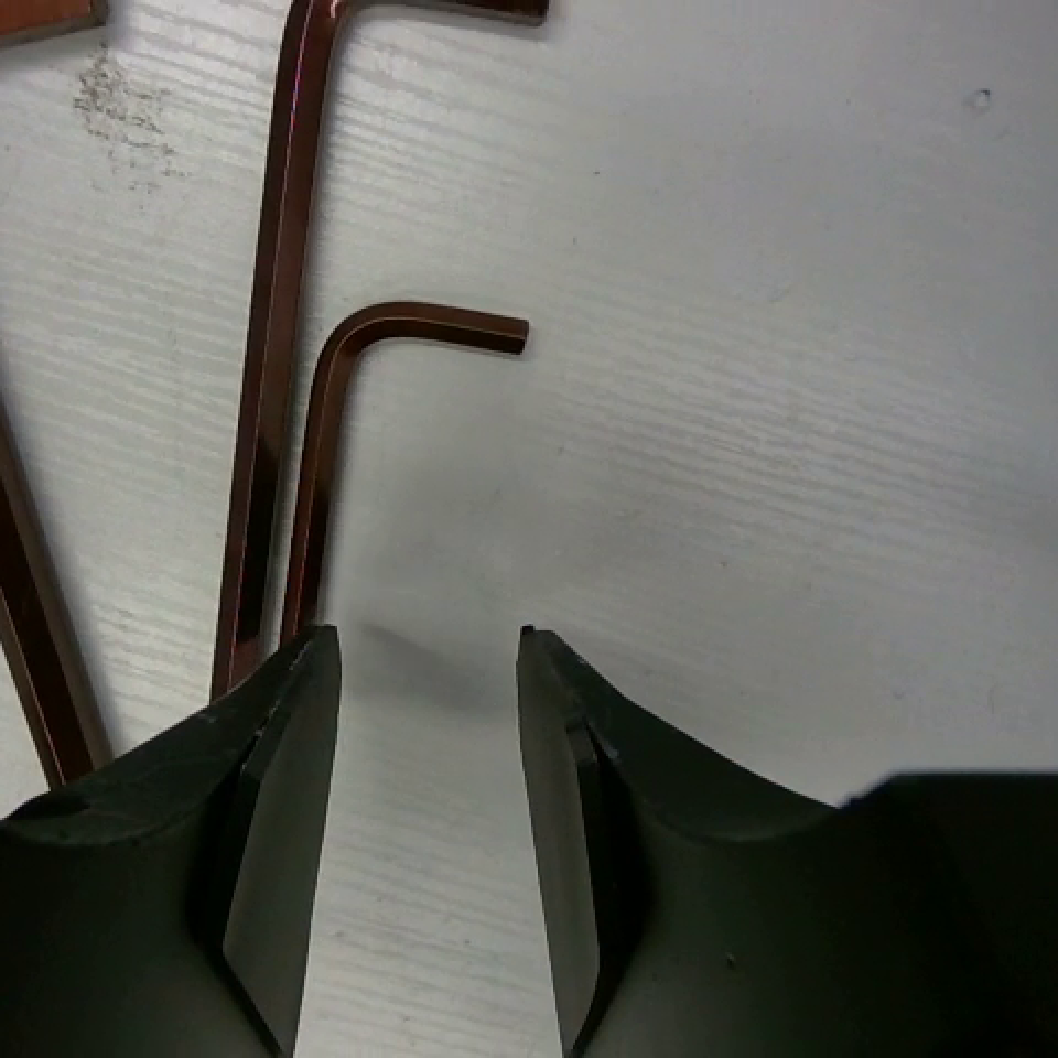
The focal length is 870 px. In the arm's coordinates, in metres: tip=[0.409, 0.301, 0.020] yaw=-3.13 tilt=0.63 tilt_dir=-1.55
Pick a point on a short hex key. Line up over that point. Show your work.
Short hex key: at (391, 320)
Where the gripper would land: (426, 622)
Error right in the picture ≈ -0.005 m
Error up in the picture ≈ 0.055 m
Picture right, in the arm's axes = (cos(yaw), sin(yaw)) = (cos(-3.13), sin(-3.13)) = (-1.000, -0.012)
Picture up, in the arm's axes = (-sin(yaw), cos(yaw)) = (0.012, -1.000)
Move = error right × picture right + error up × picture up = -0.005 × (-1.000, -0.012) + 0.055 × (0.012, -1.000) = (0.006, -0.055) m
New position = tip + move = (0.409, 0.301) + (0.006, -0.055) = (0.415, 0.246) m
Length of the move = √(0.006² + (-0.055)²) = 0.055 m
Already lined up (within 0.02 m)? 0.055 ≥ 0.02, so no
